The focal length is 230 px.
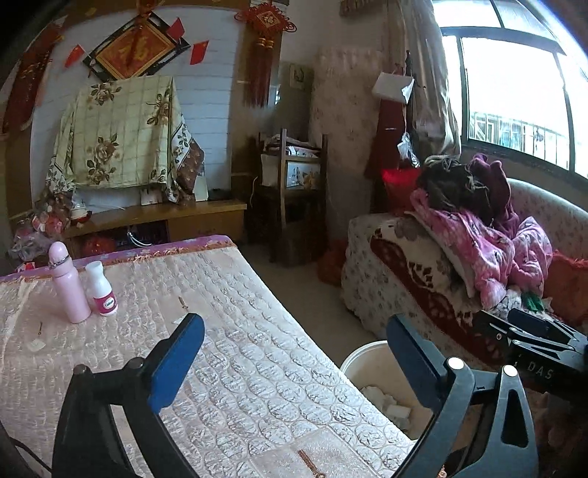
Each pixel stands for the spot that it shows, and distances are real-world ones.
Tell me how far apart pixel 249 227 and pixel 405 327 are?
180.5 cm

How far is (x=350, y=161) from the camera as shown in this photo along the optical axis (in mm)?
1585

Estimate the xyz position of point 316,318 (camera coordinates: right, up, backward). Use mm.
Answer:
(115, -328, -1094)

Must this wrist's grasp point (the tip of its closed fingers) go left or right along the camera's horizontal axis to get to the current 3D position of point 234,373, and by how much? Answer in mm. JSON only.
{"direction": "left", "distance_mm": 86}

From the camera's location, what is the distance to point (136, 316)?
1.173 feet

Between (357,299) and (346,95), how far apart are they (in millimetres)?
1473

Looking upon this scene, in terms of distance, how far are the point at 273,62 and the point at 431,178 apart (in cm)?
160.7

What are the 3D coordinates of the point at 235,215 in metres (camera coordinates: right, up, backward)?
(-0.392, 0.250, -1.482)

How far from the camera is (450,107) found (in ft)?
3.509

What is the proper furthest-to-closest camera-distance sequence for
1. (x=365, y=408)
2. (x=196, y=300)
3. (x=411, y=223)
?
(x=411, y=223) → (x=196, y=300) → (x=365, y=408)

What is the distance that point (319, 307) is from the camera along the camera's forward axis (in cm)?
117.3

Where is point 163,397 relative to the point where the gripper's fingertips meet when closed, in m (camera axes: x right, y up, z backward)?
(-0.048, -0.019, 0.071)

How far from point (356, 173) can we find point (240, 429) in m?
1.714

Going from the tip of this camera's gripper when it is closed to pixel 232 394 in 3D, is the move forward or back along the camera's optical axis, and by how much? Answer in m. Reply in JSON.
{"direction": "forward", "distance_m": 0.123}

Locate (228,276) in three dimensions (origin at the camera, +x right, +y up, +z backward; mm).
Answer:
(-162, -59, -541)

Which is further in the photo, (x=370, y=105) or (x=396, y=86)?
(x=370, y=105)

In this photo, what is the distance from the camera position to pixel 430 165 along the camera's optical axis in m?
0.718

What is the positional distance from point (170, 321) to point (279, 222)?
1154 millimetres

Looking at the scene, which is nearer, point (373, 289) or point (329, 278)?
point (373, 289)

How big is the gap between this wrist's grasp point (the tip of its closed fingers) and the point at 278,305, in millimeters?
332

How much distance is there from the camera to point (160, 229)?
1.331m

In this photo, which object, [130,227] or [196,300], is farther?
[130,227]

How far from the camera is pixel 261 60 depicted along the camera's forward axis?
4.371 ft

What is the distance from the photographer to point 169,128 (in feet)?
3.782

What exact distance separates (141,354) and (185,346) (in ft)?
1.007

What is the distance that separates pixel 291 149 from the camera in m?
1.385

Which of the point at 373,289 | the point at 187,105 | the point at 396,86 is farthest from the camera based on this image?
the point at 187,105
